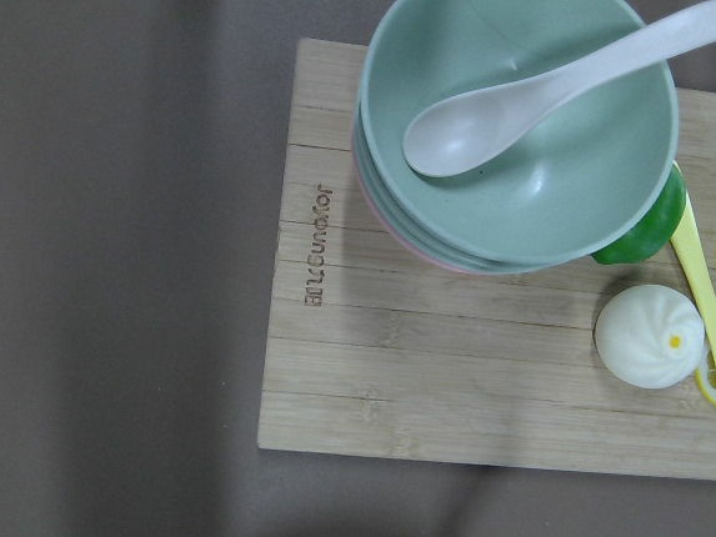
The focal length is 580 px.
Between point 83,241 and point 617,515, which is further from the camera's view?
point 617,515

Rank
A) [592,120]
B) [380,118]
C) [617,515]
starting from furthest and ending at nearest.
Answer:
[617,515] > [592,120] > [380,118]

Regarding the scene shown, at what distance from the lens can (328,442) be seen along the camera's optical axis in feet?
1.10

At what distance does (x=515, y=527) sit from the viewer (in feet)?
1.15

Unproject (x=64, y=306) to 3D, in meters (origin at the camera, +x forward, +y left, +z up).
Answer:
(0.332, 0.168, -0.022)

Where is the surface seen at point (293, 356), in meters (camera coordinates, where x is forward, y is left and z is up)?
(0.334, 0.038, -0.051)

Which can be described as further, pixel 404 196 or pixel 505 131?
pixel 505 131

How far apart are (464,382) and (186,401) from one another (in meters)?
0.16

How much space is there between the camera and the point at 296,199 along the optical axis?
1.099 ft

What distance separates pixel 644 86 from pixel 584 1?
0.154ft

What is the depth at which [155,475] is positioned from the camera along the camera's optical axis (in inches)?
13.14

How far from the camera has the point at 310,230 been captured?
336 millimetres

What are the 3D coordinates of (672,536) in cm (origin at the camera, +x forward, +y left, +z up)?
(35.7, -19.6, -16.7)

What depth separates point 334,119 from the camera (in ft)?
1.10

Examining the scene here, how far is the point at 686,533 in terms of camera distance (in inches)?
14.09

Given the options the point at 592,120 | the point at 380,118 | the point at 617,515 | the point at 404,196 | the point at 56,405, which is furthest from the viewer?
the point at 617,515

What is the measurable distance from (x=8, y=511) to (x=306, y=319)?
7.91 inches

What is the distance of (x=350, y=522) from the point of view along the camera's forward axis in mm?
342

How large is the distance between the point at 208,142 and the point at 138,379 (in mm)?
143

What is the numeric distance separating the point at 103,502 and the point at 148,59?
0.26 metres

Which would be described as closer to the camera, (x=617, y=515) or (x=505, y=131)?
(x=505, y=131)

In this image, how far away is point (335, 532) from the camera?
0.34m

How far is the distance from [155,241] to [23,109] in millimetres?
107
